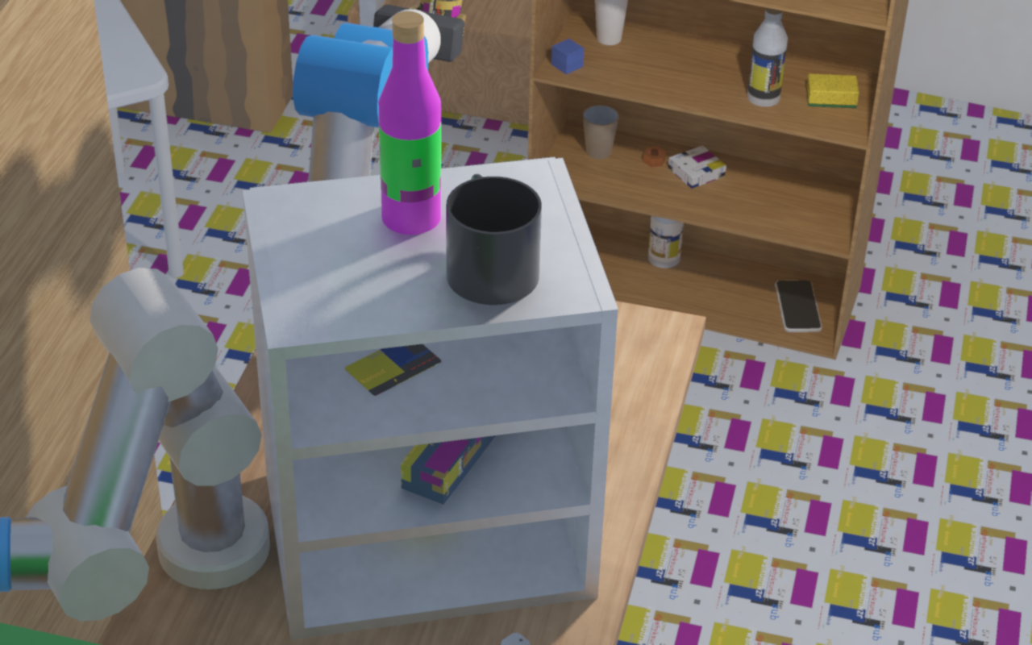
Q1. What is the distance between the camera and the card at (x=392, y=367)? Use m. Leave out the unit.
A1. 2.06

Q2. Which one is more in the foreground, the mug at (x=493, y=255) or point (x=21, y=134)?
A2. mug at (x=493, y=255)

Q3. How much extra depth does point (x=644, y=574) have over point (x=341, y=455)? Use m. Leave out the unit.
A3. 1.30

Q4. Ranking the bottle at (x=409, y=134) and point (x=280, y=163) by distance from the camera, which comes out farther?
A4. point (x=280, y=163)

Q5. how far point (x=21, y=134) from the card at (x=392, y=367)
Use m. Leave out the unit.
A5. 0.61

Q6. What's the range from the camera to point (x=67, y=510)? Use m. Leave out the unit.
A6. 1.98

